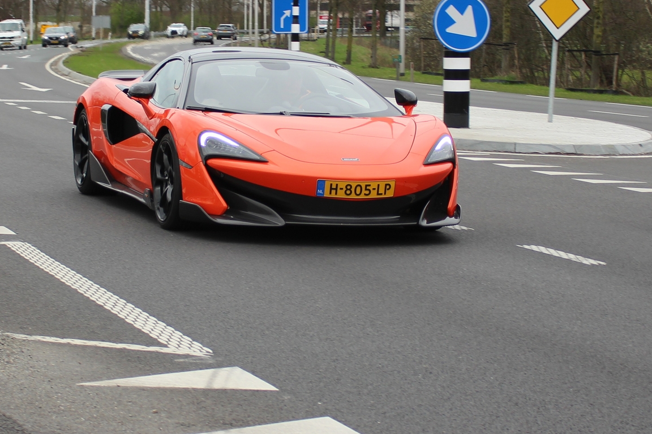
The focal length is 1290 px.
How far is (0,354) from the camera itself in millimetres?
5713

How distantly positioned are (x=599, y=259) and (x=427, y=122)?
6.00ft

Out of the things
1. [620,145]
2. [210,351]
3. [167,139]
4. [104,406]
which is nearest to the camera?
[104,406]

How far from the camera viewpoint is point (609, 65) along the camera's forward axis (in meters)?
48.8

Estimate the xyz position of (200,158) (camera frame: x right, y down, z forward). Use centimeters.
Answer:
(-88, -41, 903)

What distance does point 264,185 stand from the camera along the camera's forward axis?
8.79m

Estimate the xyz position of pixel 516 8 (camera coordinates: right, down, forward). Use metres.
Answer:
(7.93, -8.69, 53.56)

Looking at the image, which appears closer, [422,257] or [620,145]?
[422,257]

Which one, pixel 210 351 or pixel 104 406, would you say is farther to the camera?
pixel 210 351

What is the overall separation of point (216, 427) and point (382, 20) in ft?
210

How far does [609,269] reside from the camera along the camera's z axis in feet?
27.1

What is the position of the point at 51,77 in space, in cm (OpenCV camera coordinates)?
(-956, -487, 4456)

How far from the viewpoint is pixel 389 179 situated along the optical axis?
8.82 metres

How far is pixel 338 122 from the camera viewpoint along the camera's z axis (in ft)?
31.1

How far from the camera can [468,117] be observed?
19.4 metres

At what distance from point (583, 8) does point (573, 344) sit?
1330 cm

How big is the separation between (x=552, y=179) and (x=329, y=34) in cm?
5520

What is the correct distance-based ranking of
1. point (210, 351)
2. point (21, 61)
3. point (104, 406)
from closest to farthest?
point (104, 406) < point (210, 351) < point (21, 61)

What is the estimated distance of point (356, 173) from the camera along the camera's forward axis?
28.8 ft

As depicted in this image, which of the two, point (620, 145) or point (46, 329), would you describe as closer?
point (46, 329)

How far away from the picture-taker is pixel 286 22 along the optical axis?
2372 centimetres

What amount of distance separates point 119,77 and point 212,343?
6.17 m

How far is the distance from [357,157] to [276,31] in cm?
1933
